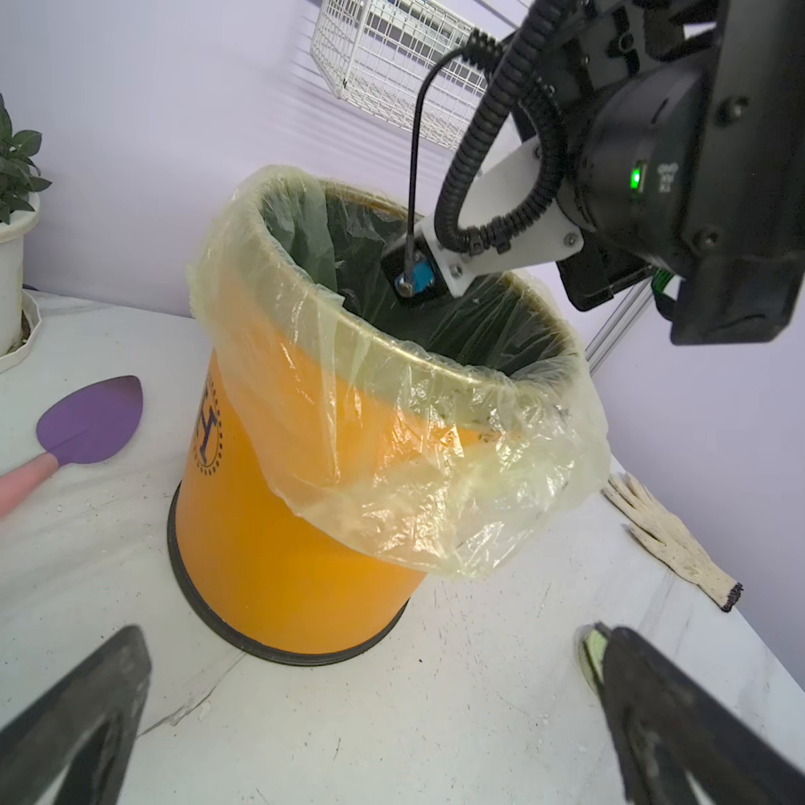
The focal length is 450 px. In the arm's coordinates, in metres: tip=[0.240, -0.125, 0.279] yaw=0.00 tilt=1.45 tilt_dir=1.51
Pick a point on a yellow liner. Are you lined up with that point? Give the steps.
Yellow liner: at (413, 453)
Spot straight below the gripper: below the picture
Offset right in the picture: about 0.027 m
Offset up in the picture: about 0.102 m
Picture right, in the arm's axes = (cos(yaw), sin(yaw)) = (cos(0.00), sin(0.00)) = (1.000, 0.000)
Picture up, in the arm's axes = (-sin(yaw), cos(yaw)) = (0.000, 1.000)
Move = offset right * picture right + offset up * picture up = 0.027 * (1.000, 0.000) + 0.102 * (0.000, 1.000) = (0.027, 0.102) m
Target = tip + move = (0.240, -0.125) + (0.027, 0.102) = (0.267, -0.023) m
Length of the move = sqrt(0.027^2 + 0.102^2) = 0.106 m
Lined up (within 0.02 m)? 0.106 >= 0.02, so no
